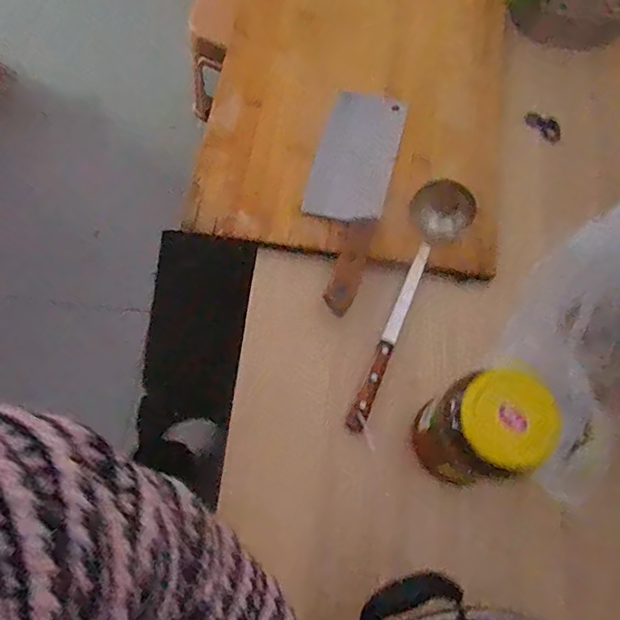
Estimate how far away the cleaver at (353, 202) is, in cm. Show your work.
Endpoints: (391, 98), (334, 313)
Real size ~ 25.6 cm
Size in pixels = sqrt((391 - 334)**2 + (313 - 98)**2) = 222 px
Focal length ~ 510 px
Distance from the camera = focal length * real size / size in pixels = 510 * 25.6 / 222 = 58.8 cm
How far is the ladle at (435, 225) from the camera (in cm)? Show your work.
Endpoints: (468, 190), (345, 423)
Real size ~ 28.1 cm
Size in pixels = sqrt((468 - 345)**2 + (423 - 190)**2) = 263 px
Distance from the camera = focal length * real size / size in pixels = 510 * 28.1 / 263 = 54.5 cm
